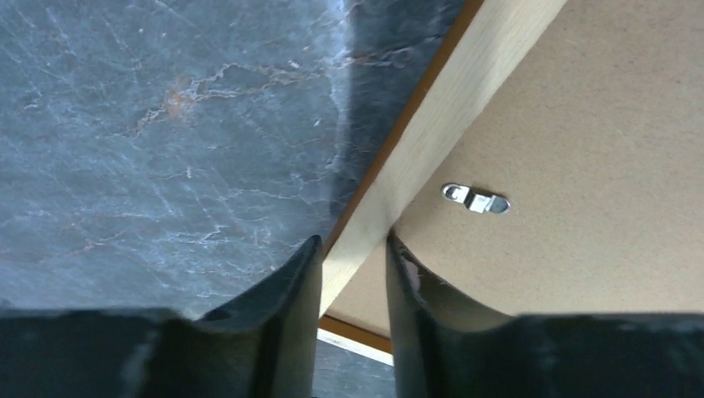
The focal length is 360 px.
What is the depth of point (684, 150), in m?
0.107
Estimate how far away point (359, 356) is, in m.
0.270
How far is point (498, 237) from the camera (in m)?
0.146
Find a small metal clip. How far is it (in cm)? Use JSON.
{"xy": [480, 202], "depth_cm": 13.3}
